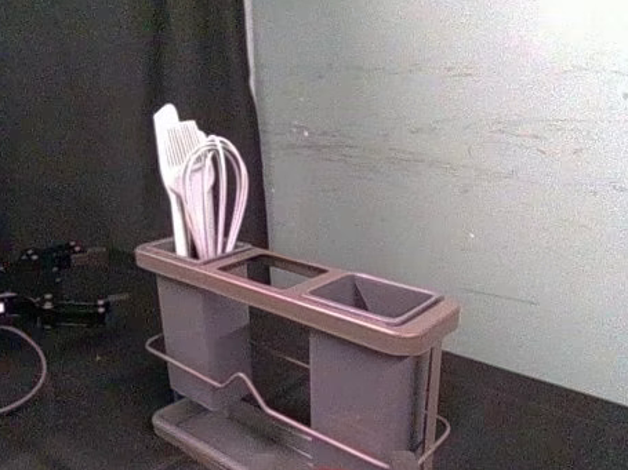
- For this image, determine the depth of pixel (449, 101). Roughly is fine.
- 82cm
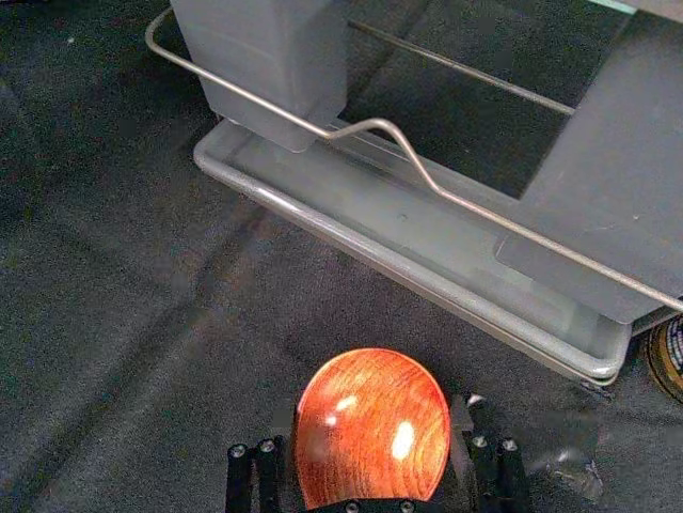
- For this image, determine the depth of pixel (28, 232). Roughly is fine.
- 23cm
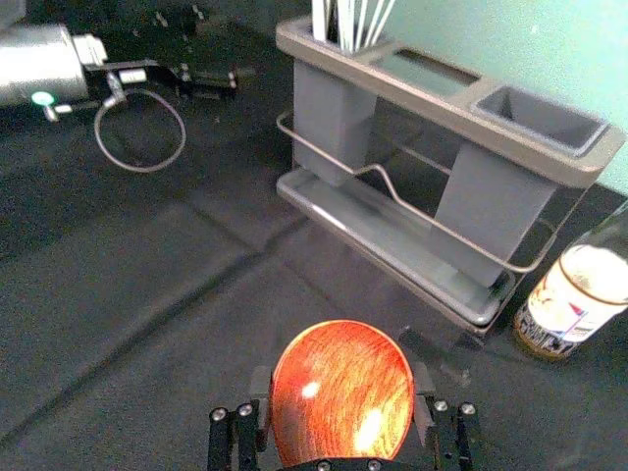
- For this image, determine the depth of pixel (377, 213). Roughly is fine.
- 38cm
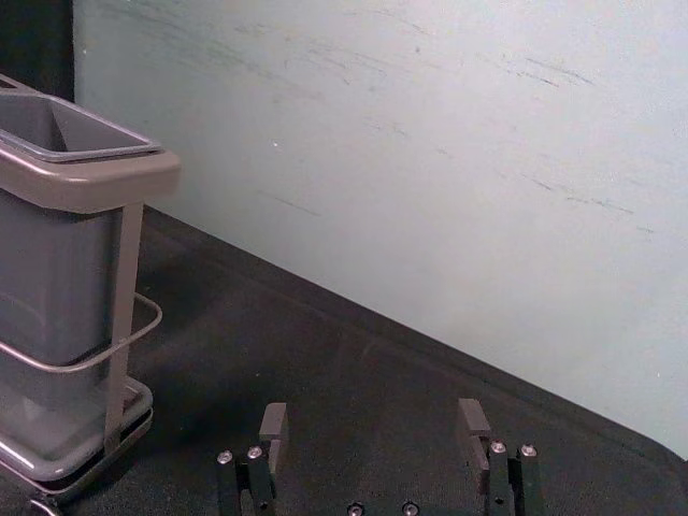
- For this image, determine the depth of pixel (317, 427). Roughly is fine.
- 29cm
